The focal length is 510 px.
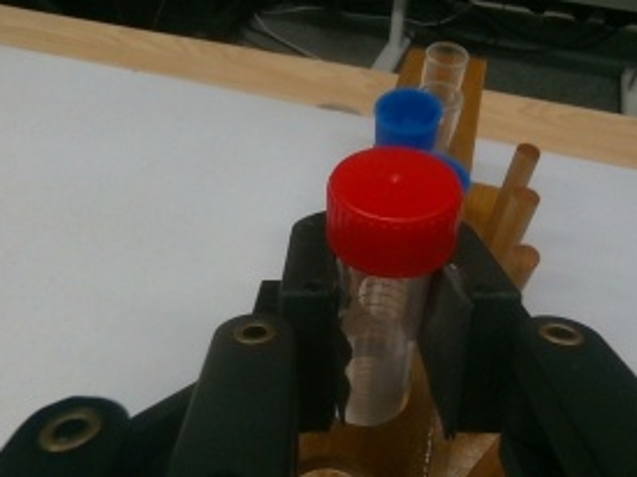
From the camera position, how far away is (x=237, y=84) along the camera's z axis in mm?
403

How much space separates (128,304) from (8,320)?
0.05 metres

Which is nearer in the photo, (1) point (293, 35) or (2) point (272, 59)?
(2) point (272, 59)

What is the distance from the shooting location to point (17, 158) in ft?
1.00

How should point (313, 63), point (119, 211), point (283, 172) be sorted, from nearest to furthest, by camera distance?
point (119, 211), point (283, 172), point (313, 63)

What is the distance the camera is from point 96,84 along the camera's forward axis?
0.36 meters

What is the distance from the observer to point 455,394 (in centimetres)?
7.9

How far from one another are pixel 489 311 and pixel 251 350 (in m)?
0.04

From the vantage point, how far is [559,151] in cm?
34.5

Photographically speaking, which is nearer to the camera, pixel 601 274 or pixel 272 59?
pixel 601 274

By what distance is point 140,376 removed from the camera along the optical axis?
0.21 m

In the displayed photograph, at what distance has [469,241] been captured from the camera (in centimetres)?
9.2

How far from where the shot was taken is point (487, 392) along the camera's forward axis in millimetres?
78

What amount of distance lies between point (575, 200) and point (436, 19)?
1.74 m

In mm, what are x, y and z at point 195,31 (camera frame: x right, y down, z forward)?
(-380, -645, 1556)

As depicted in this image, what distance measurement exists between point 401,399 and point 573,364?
1.55 inches

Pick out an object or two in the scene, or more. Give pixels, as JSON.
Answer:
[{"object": "red-capped clear plastic tube", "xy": [390, 288]}]

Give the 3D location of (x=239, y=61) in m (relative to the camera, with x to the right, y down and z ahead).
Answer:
(-0.067, -0.152, 0.430)
